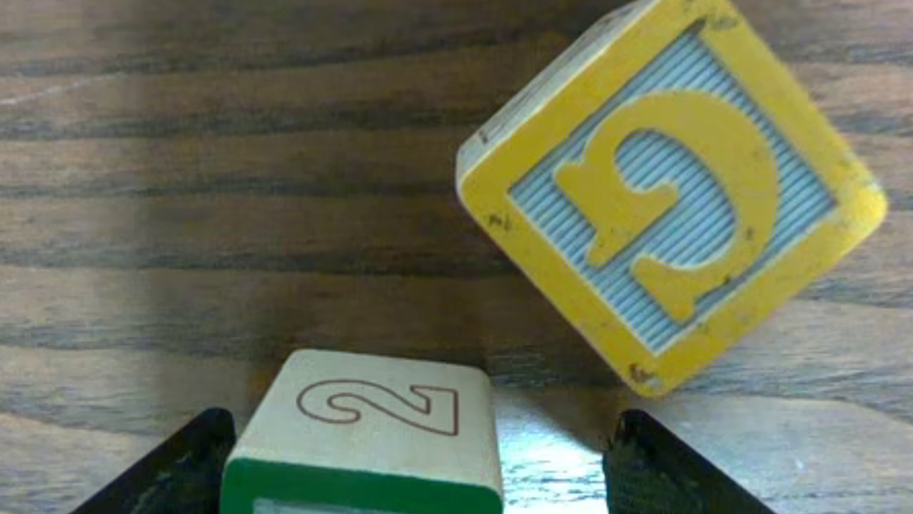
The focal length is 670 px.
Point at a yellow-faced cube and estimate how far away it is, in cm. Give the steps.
Pixel: (667, 184)
Endpoints: (544, 292), (793, 77)
Size in the image = √((793 - 544)² + (292 - 77)²) = 329 px
Physical size ≈ 3.0 cm
Depth = focal length × physical size / size in the image = 670 × 3.0 / 329 = 6.1 cm
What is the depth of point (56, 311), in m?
0.10
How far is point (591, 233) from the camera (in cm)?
6.3
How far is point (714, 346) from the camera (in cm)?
6.5
